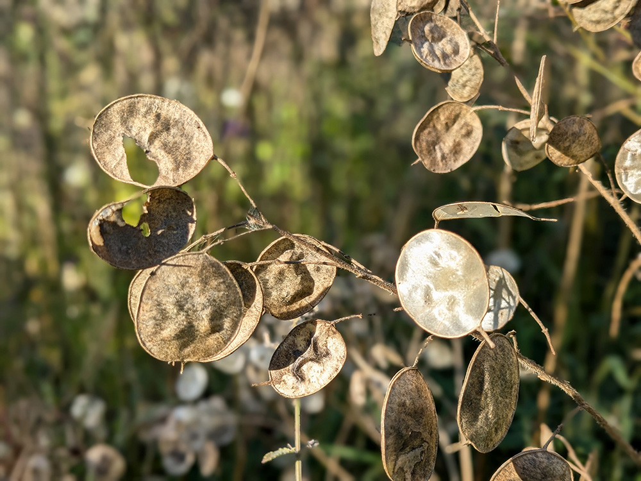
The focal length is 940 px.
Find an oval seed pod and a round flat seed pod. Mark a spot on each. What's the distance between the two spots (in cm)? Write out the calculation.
Oval seed pod: pixel (490, 394), depth ~ 31.5 cm
Round flat seed pod: pixel (153, 136), depth ~ 32.1 cm
Gap in the image plane ~ 14.3 cm
Depth gap = 32.1 - 31.5 = 0.6 cm
Distance = sqrt(gap in the image plane**2 + depth gap**2) = sqrt(14.3**2 + 0.6**2) = 14.3 cm
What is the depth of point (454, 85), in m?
0.358
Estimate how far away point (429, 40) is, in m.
0.337
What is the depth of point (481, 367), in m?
0.310
